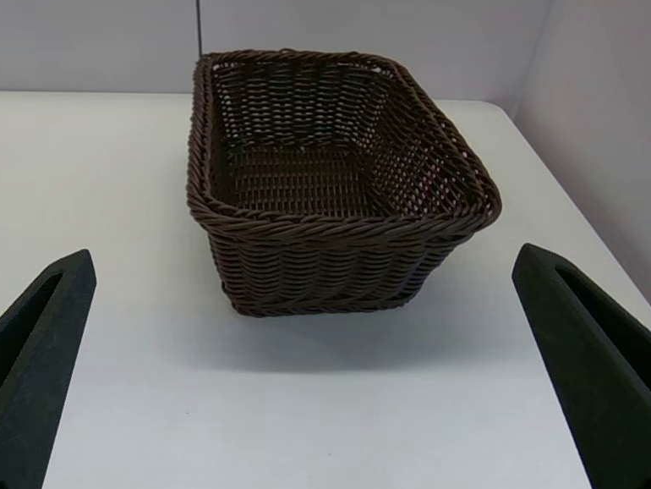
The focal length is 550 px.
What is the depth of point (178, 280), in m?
0.421
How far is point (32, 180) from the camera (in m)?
0.536
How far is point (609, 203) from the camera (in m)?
0.516
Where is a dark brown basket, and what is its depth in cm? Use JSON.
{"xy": [332, 178], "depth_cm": 53.5}
